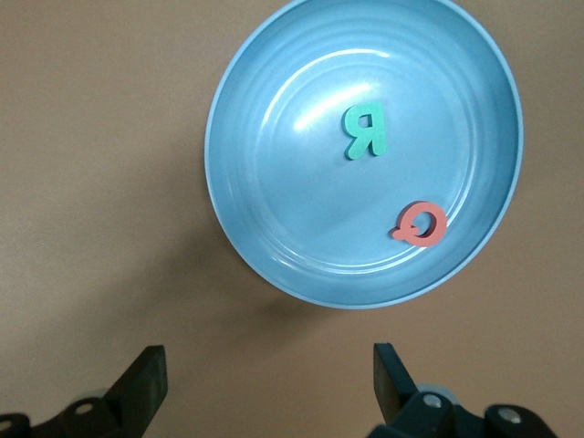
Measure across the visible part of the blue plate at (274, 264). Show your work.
True size ≈ 19.5 cm
Edges: (204, 154), (522, 154)
Apparent size = 522 - 204 = 318 px
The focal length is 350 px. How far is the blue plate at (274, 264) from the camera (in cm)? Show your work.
Depth = focal length × true size / apparent size = 350 × 19.5 / 318 = 21.5 cm
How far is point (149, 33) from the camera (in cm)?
21.1
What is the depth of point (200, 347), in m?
0.264
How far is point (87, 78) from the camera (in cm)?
21.4
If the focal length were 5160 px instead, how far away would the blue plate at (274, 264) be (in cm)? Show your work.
Depth = focal length × true size / apparent size = 5160 × 19.5 / 318 = 316.4 cm
